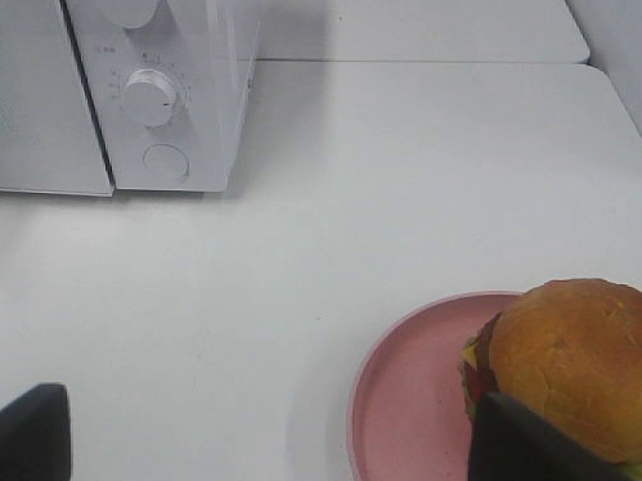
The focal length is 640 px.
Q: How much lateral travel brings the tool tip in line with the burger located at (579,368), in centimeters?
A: Right: 14 cm
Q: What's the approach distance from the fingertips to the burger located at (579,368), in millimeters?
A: 157 mm
